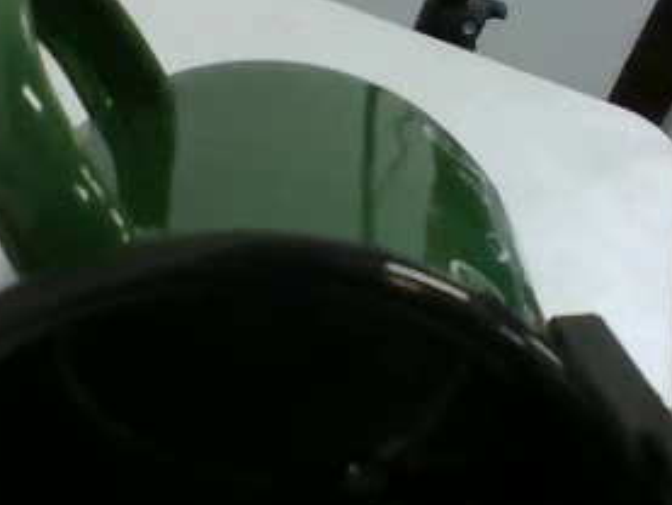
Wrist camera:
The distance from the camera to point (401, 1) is 107.6cm.
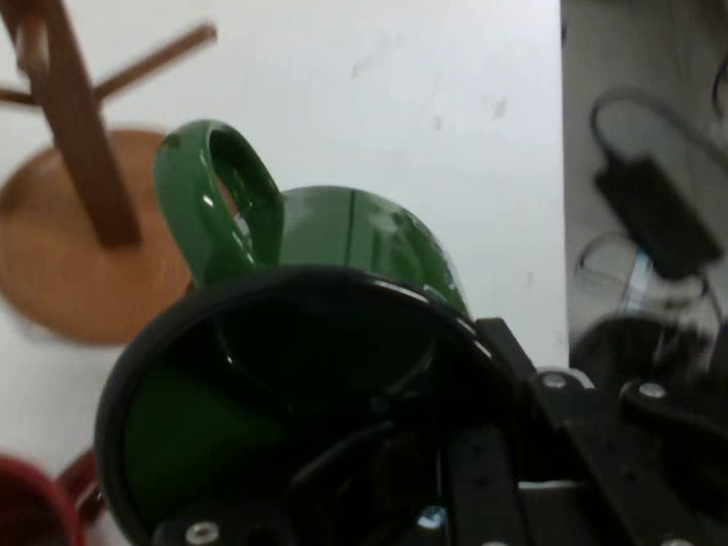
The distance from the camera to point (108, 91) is 33.4cm.
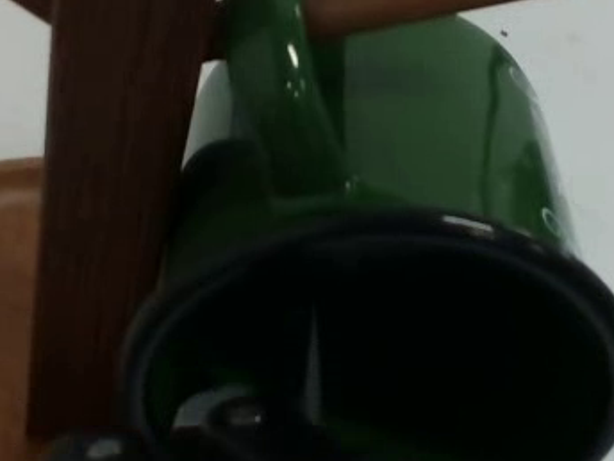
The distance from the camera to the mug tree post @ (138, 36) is 16.0cm.
